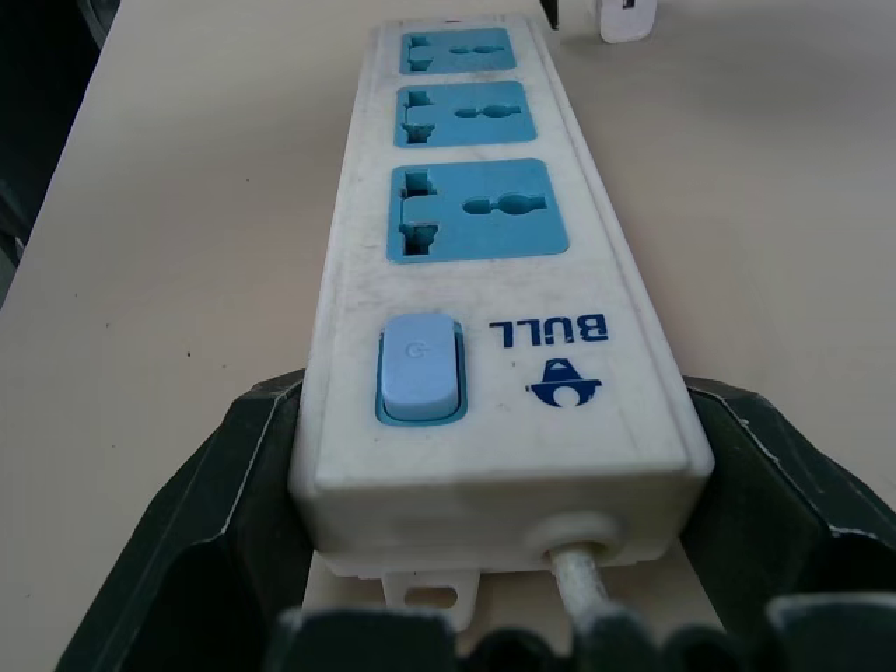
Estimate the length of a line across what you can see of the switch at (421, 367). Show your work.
True size ≈ 1.0 cm
Edge pixels: (381, 367), (457, 367)
Size in pixels = 457 − 381 = 76 px
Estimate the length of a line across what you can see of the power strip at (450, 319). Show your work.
True size ≈ 5.8 cm
Edge pixels: (306, 378), (628, 248)
Size in pixels = √((628 − 306)² + (378 − 248)²) = 347 px
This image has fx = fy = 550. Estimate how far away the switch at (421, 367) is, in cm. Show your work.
Distance = focal length × true size / size in pixels = 550 × 1.0 / 76 = 7.2 cm
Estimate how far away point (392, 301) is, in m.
0.089
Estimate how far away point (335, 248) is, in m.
0.101
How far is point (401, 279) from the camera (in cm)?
9.3
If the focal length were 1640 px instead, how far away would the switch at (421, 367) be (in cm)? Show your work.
Distance = focal length × true size / size in pixels = 1640 × 1.0 / 76 = 21.6 cm
